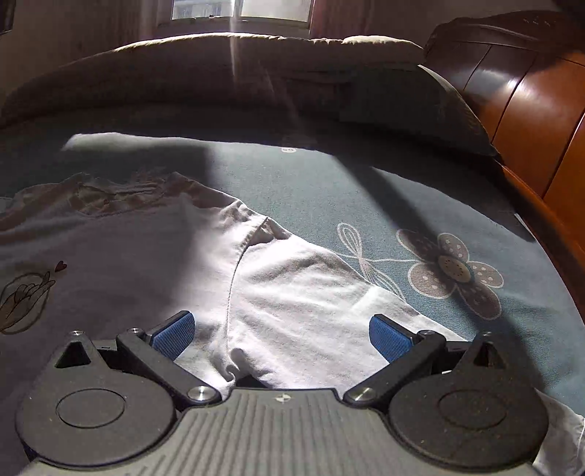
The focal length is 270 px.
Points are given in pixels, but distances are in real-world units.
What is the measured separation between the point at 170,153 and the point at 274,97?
40.4 cm

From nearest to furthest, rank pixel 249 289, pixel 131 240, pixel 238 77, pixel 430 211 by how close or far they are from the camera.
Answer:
pixel 249 289 < pixel 131 240 < pixel 430 211 < pixel 238 77

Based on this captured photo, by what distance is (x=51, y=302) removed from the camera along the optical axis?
0.583 ft

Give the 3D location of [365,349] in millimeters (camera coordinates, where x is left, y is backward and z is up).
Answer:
(-62, -192, -74)

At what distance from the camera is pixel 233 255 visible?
0.25 m

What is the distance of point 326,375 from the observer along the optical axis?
172mm

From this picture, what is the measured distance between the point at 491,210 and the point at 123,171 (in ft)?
2.18

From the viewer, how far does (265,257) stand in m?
0.25

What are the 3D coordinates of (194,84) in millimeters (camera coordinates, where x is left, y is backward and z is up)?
(262, -662, 487)

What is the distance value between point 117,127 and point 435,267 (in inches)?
27.04

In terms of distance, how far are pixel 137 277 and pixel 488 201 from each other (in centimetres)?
61.5

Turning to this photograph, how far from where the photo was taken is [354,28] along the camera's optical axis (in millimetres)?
1523

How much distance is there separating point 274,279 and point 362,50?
71.8cm

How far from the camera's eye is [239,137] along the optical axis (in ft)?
1.60

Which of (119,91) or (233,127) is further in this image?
(119,91)

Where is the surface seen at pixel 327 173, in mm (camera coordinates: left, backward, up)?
(-67, -407, 120)

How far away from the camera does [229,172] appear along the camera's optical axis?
14.61 inches

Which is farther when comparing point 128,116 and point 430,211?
point 128,116

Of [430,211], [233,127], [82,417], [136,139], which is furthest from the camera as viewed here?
[233,127]

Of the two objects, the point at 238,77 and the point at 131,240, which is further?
the point at 238,77

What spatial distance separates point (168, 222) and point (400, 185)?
36.1 centimetres

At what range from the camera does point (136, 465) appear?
3.1 centimetres

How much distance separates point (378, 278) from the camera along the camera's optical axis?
0.26 meters
